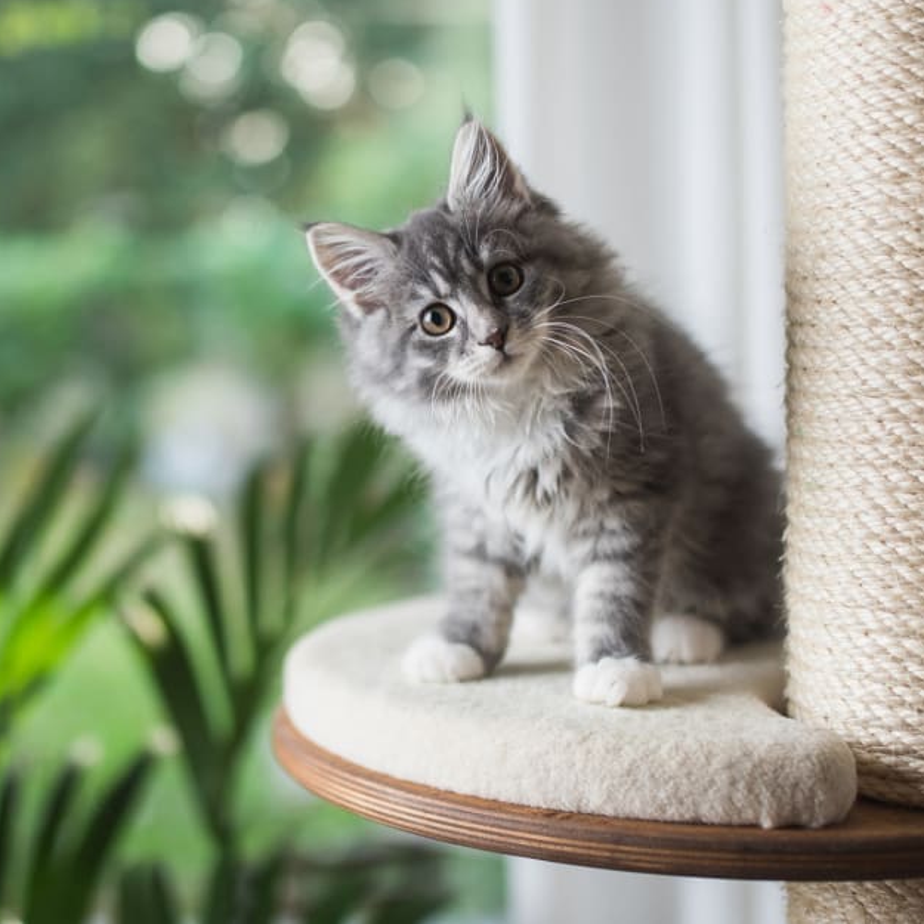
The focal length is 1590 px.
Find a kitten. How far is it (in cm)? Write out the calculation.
Location: (555, 435)
Edge pixels: (417, 213), (701, 661)
Size in the image = √((701 − 417)² + (661 − 213)²) = 530 px
Physical size ≈ 22.2 cm
Distance = focal length × physical size / size in the image = 1590 × 22.2 / 530 = 66.6 cm
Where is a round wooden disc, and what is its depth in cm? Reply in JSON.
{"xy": [747, 850], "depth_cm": 53.4}
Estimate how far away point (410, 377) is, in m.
0.670
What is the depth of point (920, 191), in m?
0.579
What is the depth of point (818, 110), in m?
0.605
